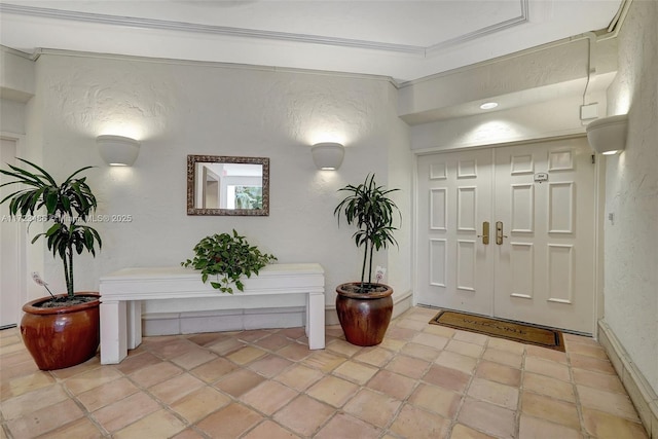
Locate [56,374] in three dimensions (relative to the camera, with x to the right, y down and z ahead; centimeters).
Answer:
(-197, 112, 208)

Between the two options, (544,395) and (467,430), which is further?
(544,395)

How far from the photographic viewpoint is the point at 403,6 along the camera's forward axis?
7.02 feet

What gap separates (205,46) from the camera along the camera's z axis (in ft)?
8.43

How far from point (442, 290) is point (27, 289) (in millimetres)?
4435

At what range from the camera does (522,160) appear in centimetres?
303

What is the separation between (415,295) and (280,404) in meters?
2.34

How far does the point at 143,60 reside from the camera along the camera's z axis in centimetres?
274

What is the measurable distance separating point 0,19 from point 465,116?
416 centimetres

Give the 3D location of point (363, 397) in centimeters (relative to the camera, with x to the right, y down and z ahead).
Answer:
(22, 114, 184)

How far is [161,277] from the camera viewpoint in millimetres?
2303

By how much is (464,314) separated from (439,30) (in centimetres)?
290

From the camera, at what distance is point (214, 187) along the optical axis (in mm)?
2844

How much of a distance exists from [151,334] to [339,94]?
9.99 ft

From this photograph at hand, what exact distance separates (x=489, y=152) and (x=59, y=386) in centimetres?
424

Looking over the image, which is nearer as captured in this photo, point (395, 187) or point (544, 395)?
point (544, 395)

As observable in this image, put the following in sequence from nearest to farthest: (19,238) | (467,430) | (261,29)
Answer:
(467,430) → (261,29) → (19,238)

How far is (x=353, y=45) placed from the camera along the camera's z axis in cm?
255

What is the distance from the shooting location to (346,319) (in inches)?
100

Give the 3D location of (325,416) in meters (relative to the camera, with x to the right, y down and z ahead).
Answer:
(-0.02, 1.14, 1.66)

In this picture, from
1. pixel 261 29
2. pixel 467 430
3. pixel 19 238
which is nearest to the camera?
pixel 467 430

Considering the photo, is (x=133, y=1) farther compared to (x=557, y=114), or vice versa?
(x=557, y=114)

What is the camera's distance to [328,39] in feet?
8.16
